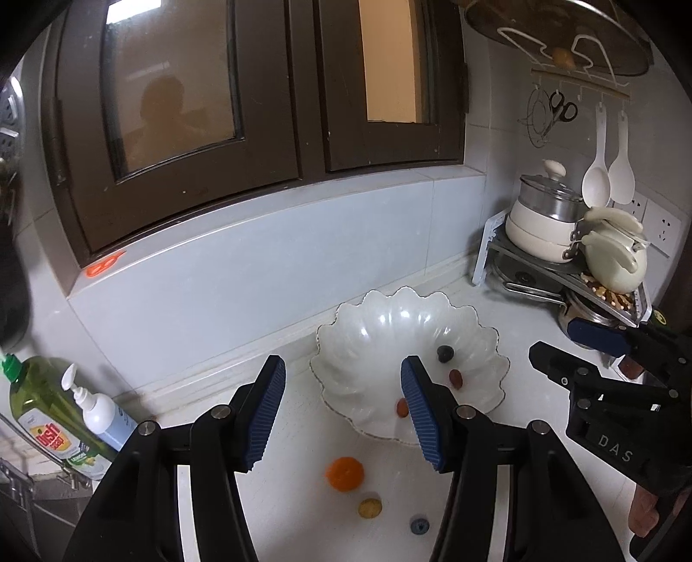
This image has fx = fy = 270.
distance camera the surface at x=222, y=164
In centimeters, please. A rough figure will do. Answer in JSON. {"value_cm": 30}
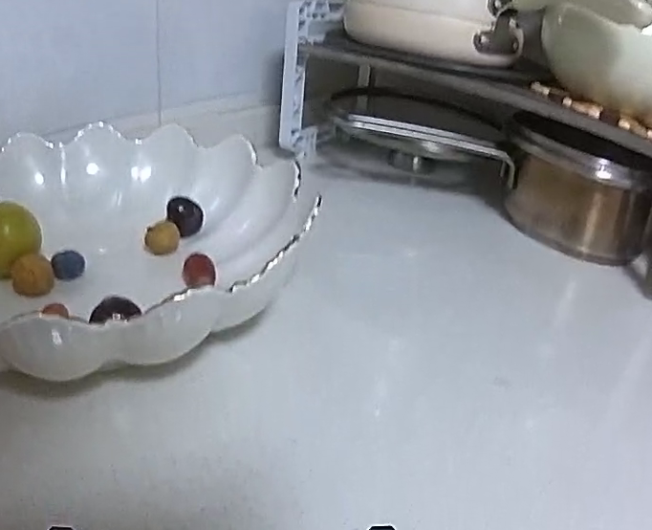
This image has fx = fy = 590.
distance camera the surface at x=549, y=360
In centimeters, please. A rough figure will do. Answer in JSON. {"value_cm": 35}
